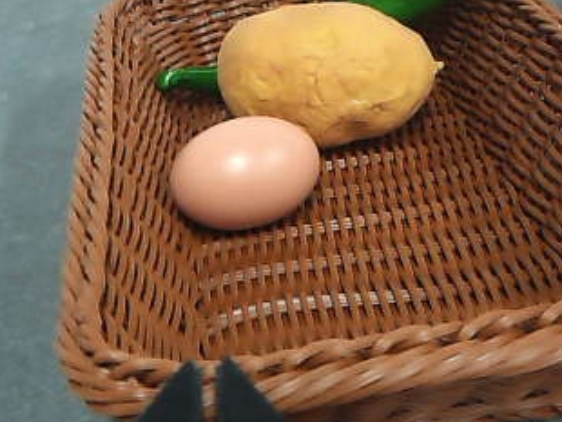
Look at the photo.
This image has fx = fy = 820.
<question>The wicker basket seen at (144, 243) — depth? Round it.</question>
<answer>The wicker basket seen at (144, 243) sits 0.28 meters from the camera.</answer>
<question>Which object lies further away from the lens, the spot at pixel (542, 326) or the spot at pixel (214, 357)?</question>
<answer>Looking at the spot at pixel (542, 326) and the spot at pixel (214, 357), the one further back is the spot at pixel (214, 357).</answer>
<question>Depth of the spot at pixel (272, 241) from the viewer? Round it.</question>
<answer>The spot at pixel (272, 241) has a depth from the camera of 0.32 meters.</answer>
<question>Find the distance between the egg seen at (245, 169) and the camera. Round it.</question>
<answer>From the viewpoint of this photo, the egg seen at (245, 169) is 0.31 meters away.</answer>
<question>Let me know the depth of the spot at pixel (196, 73). Round it.</question>
<answer>The spot at pixel (196, 73) has a depth from the camera of 0.41 meters.</answer>
